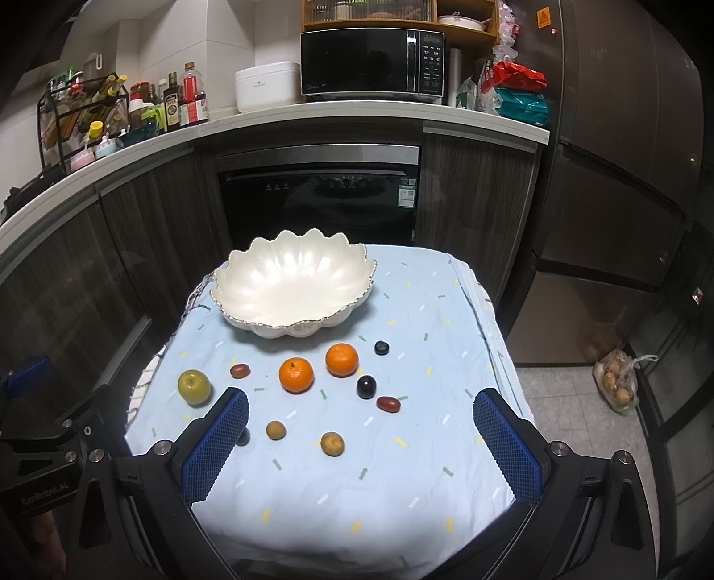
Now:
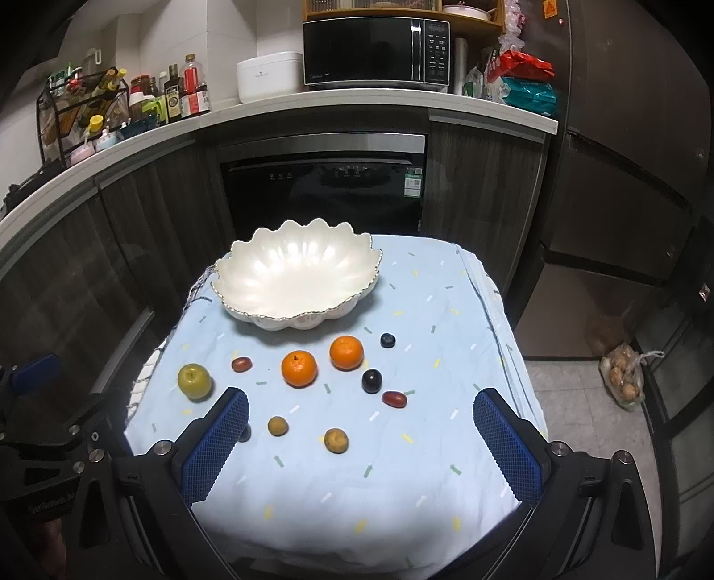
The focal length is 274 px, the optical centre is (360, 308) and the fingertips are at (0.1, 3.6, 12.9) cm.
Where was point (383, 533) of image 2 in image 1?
[378, 534]
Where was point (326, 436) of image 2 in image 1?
[322, 440]
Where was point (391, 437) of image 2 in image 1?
[385, 442]
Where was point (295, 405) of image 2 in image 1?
[292, 411]
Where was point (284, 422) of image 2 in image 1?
[282, 426]
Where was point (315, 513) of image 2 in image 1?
[312, 515]
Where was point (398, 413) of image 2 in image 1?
[392, 418]
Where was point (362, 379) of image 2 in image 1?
[357, 385]
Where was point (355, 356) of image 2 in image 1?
[350, 363]
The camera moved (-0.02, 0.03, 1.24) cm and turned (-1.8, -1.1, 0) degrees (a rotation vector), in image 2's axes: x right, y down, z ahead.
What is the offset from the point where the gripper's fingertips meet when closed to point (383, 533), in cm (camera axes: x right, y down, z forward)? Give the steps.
In image 1: (378, 534)
Lens distortion: large, but it has little effect on this depth
Corrected for the turn = (378, 534) rotated by (1.8, 1.1, 0) degrees = (383, 520)
Disparity in y = 520 - 533 = -13 px
Pixels from centre = 520 - 308 = 212 px
Depth = (focal length · move down - pixels from centre · move ahead) / disparity = (274 · 0.03 - 212 · 1.24) / (-13) = (8.22 - 262.88) / (-13) = -254.66 / (-13) = 19.6 cm
Right of the camera ≈ 2.2 cm
Down from the camera ≈ 21.5 cm
Offset = (right, down, depth) - fingertips = (2.2, 21.5, 19.6) - (0.1, 3.6, 12.9) = (2.1, 17.9, 6.7) cm
Between the fingers? no
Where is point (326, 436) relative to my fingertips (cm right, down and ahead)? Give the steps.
In image 1: (322, 440)
Lens distortion: small
Corrected for the turn = (322, 440) rotated by (1.8, 1.1, 0) degrees = (328, 429)
Disparity in y = 429 - 436 = -7 px, too small to triangulate
Depth by eye ≈ 27.3 cm
Right of the camera ≈ -3.7 cm
Down from the camera ≈ 13.9 cm
Offset = (right, down, depth) - fingertips = (-3.7, 13.9, 27.3) - (0.1, 3.6, 12.9) = (-3.8, 10.3, 14.4) cm
Between the fingers? no
